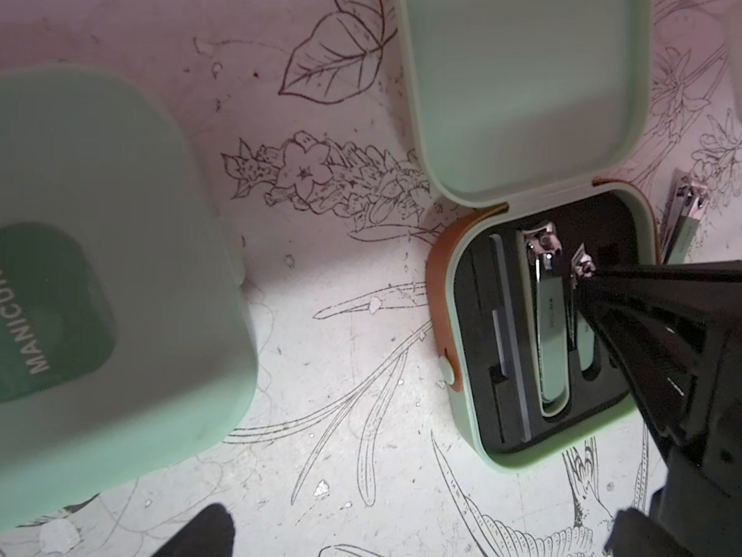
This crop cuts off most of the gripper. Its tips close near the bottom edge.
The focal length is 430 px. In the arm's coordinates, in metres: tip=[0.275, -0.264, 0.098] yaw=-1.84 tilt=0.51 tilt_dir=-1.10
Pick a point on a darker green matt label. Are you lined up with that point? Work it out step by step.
Darker green matt label: pixel (3, 308)
Spot straight below the gripper: (345, 394)
Gap right in the image ≈ -0.092 m
Gap up in the image ≈ 0.045 m
Image right, in the arm's axes = (cos(yaw), sin(yaw)) = (cos(-1.84), sin(-1.84)) = (-0.266, -0.964)
Image up, in the arm's axes = (-sin(yaw), cos(yaw)) = (0.964, -0.266)
Move = gap right * image right + gap up * image up = -0.092 * (-0.266, -0.964) + 0.045 * (0.964, -0.266) = (0.068, 0.077) m
Goal = tip + move = (0.275, -0.264) + (0.068, 0.077) = (0.343, -0.187) m
Distance to move = sqrt(0.068^2 + 0.077^2) = 0.103 m
Lined up (within 0.02 m)? 0.103 >= 0.02, so no
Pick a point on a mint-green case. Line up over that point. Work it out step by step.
Mint-green case: pixel (46, 353)
Spot straight below the gripper: (345, 394)
Gap right in the image ≈ -0.085 m
Gap up in the image ≈ 0.033 m
Image right, in the arm's axes = (cos(yaw), sin(yaw)) = (cos(-1.84), sin(-1.84)) = (-0.266, -0.964)
Image up, in the arm's axes = (-sin(yaw), cos(yaw)) = (0.964, -0.266)
Move = gap right * image right + gap up * image up = -0.085 * (-0.266, -0.964) + 0.033 * (0.964, -0.266) = (0.054, 0.073) m
Goal = tip + move = (0.275, -0.264) + (0.054, 0.073) = (0.329, -0.191) m
Distance to move = sqrt(0.054^2 + 0.073^2) = 0.091 m
Lined up to begin with (within 0.02 m)? 0.091 >= 0.02, so no
